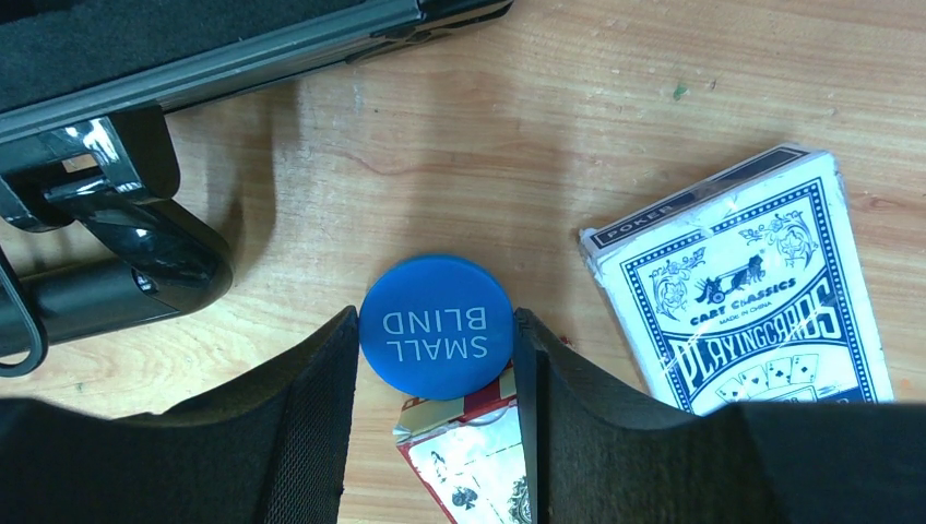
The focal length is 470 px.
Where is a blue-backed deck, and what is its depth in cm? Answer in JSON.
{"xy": [743, 295], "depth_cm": 13.3}
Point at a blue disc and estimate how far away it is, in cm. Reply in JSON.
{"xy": [437, 311], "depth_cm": 14.4}
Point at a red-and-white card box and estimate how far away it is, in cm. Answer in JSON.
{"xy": [464, 463], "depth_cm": 15.4}
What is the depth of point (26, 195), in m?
0.098
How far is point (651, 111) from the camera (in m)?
0.134
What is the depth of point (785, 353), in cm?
13.9
